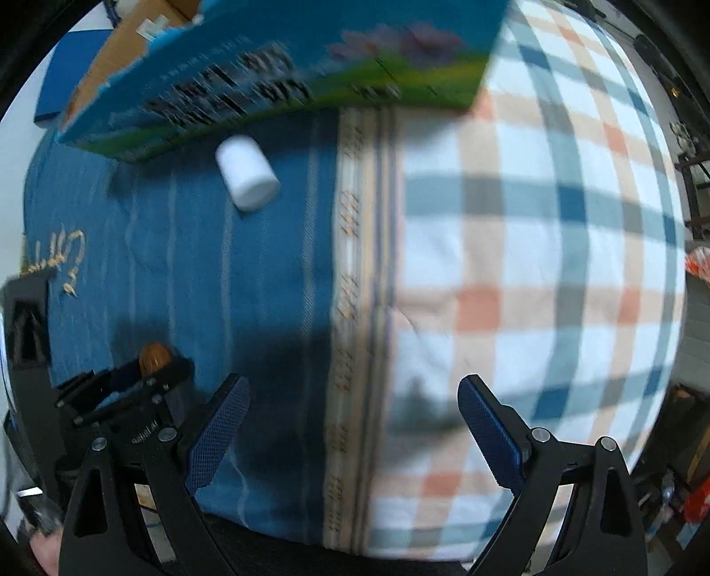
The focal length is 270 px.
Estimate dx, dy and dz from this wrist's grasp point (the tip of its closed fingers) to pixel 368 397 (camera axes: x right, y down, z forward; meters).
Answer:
(0.010, 0.027, 0.041)

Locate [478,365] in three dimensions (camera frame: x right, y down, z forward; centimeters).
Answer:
(8.0, 4.1, 15.7)

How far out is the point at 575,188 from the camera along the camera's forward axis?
132 mm

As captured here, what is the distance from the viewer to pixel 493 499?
161 millimetres

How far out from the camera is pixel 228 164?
15.1 centimetres

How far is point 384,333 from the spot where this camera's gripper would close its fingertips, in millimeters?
44

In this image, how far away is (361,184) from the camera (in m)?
0.160

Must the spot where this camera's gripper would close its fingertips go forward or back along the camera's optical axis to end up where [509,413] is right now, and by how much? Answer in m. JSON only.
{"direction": "back", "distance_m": 0.052}

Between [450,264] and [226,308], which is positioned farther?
[226,308]

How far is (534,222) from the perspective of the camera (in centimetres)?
14.2

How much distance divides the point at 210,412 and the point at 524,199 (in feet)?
0.655

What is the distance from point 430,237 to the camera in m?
0.155

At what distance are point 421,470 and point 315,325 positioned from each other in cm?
13.3

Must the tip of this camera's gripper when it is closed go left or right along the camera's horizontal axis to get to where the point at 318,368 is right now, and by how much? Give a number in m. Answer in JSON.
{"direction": "left", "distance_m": 0.024}

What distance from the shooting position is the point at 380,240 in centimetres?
16.1

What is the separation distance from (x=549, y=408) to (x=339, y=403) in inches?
6.05

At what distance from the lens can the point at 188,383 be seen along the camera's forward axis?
19.8 centimetres

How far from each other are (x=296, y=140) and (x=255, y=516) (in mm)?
338

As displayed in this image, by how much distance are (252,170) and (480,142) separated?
149 millimetres

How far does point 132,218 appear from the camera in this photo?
0.198 meters

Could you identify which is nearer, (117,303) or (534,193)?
(534,193)

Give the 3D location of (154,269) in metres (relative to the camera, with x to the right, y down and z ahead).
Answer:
(-0.176, -0.027, 0.196)

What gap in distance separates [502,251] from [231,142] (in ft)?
0.630

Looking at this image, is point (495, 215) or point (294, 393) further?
point (294, 393)

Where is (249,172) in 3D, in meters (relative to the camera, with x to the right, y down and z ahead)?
(-0.065, -0.081, 0.151)
